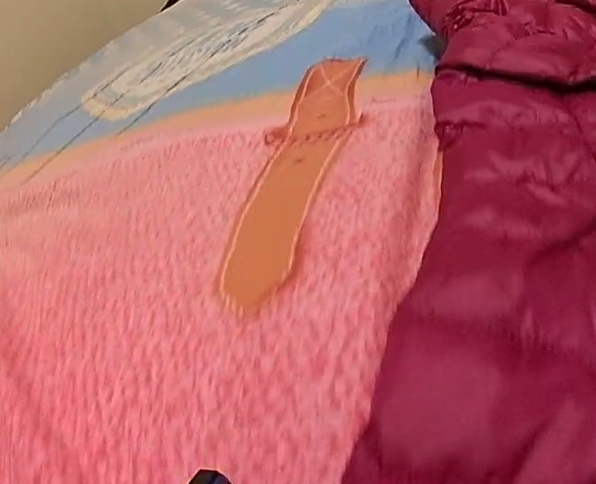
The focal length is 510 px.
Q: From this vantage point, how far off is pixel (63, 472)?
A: Looking through the camera, pixel (63, 472) is about 0.16 meters away.
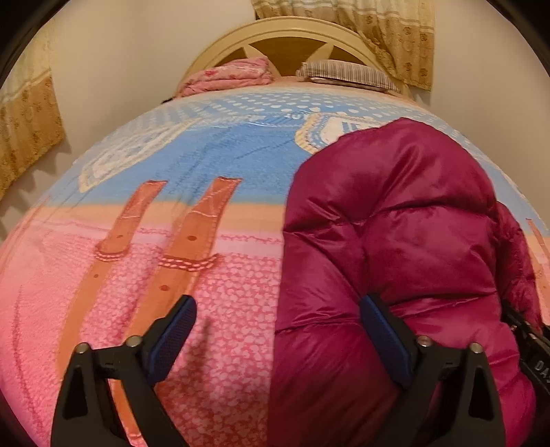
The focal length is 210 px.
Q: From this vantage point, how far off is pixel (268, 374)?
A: Looking through the camera, pixel (268, 374) is about 0.11 meters away.
